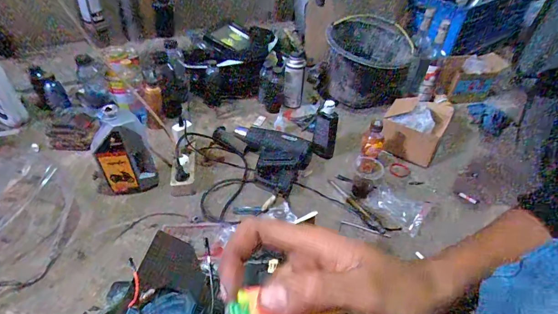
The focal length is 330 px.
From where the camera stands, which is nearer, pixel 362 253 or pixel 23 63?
pixel 362 253

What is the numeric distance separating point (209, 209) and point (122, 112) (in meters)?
0.29

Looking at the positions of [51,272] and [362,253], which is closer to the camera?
[362,253]

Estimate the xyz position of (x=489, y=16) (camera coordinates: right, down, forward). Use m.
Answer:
(0.709, -0.473, 1.139)

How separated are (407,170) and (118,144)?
0.72 meters

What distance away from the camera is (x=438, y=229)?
2.480 feet

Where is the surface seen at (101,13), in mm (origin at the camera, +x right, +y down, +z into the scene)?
(-588, -474, 1088)

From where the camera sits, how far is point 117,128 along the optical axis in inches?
27.33

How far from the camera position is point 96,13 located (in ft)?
3.58

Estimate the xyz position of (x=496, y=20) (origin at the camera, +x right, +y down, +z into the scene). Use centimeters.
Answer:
(74.0, -46.7, 115.4)

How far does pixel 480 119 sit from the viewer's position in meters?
1.07

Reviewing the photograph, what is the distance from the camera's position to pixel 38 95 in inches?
39.24

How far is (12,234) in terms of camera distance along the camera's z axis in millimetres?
686

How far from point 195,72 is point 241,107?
19.0cm

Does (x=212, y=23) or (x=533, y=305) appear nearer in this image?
(x=533, y=305)

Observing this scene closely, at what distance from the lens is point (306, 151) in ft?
2.94

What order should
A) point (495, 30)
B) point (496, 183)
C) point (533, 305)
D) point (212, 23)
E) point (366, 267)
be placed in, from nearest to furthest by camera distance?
1. point (366, 267)
2. point (533, 305)
3. point (496, 183)
4. point (495, 30)
5. point (212, 23)

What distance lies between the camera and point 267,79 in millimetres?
1055

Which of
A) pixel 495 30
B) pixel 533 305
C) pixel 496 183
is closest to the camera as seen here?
pixel 533 305

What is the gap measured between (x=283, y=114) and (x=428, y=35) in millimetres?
541

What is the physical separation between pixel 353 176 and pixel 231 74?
52.6 cm

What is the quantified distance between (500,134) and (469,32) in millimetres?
337

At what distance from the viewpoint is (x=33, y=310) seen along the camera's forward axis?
60.0cm
